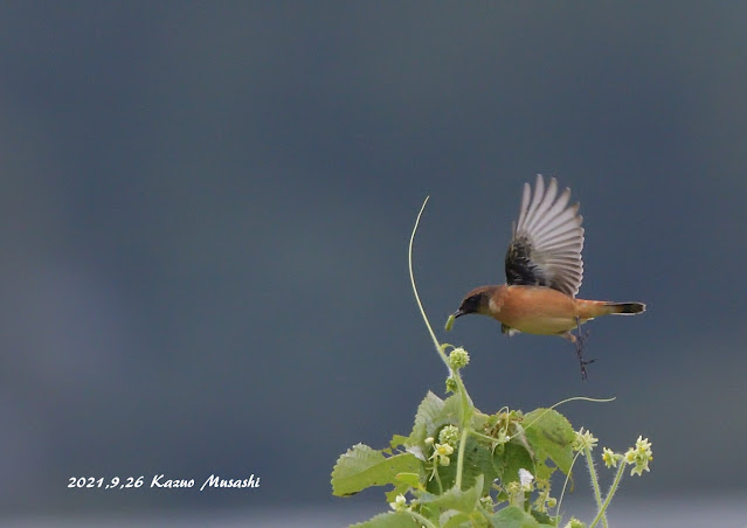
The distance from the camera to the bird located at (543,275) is 928 mm.
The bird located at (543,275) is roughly 135 mm across.
